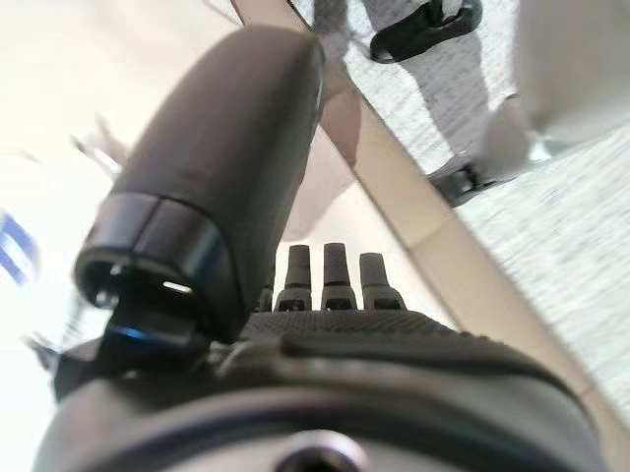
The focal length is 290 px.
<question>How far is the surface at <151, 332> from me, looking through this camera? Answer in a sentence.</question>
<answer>It's about 0.045 metres away.</answer>
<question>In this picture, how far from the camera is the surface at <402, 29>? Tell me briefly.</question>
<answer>Looks like 0.573 metres.</answer>
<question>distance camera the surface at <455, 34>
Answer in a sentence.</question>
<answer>Its depth is about 0.555 metres.</answer>
